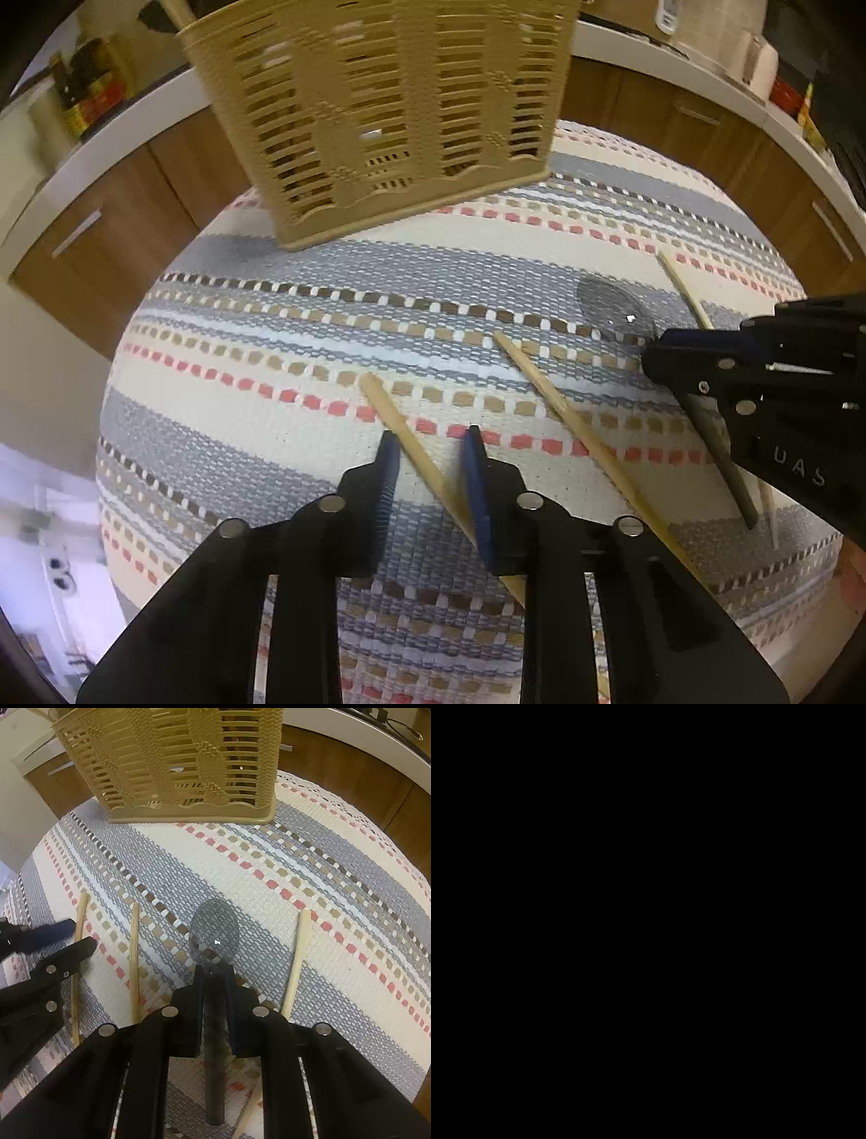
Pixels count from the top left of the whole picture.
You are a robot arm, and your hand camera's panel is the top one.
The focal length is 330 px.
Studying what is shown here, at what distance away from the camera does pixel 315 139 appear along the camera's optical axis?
12.1 cm

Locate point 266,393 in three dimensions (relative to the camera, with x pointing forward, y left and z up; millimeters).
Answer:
(141, 78, -16)

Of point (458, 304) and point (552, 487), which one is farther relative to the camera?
point (458, 304)

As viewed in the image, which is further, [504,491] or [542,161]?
[542,161]

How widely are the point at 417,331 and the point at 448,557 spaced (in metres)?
0.097

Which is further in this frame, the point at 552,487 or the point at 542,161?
the point at 542,161

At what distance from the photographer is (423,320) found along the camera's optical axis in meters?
0.153

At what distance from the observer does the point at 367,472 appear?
0.303 ft

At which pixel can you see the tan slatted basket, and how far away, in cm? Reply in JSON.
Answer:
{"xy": [378, 108], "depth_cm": 11.7}

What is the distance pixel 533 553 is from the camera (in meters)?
0.064

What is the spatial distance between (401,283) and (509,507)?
0.390 feet

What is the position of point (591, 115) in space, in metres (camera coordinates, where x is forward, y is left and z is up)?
(0.334, -0.224, 0.343)

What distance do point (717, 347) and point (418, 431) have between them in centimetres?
12.5

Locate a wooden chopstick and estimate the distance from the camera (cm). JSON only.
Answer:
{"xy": [410, 439], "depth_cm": 12.9}

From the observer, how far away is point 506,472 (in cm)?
9.2

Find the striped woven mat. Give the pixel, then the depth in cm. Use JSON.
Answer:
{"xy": [302, 345], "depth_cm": 15.0}

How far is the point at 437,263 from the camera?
0.546 ft

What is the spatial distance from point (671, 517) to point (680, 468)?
2.4cm

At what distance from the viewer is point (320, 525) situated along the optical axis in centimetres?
6.8

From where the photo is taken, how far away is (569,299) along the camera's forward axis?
0.504 feet
